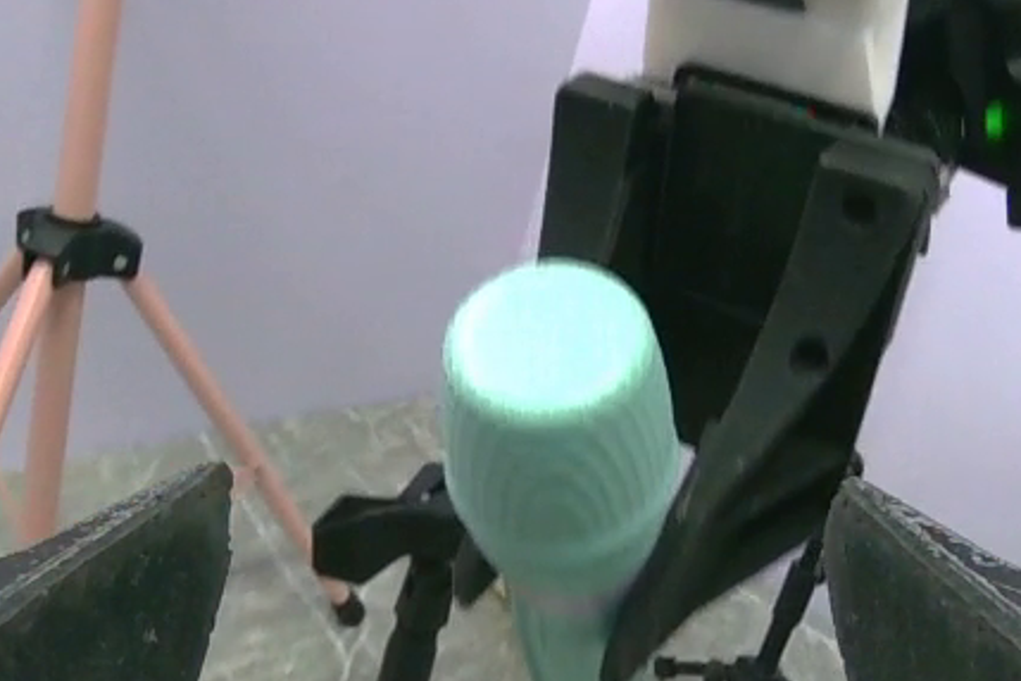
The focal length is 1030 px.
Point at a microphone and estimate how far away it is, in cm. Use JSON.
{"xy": [560, 441], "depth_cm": 16.7}
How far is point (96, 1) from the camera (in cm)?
46.6
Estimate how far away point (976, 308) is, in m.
0.836
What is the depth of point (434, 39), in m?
0.914
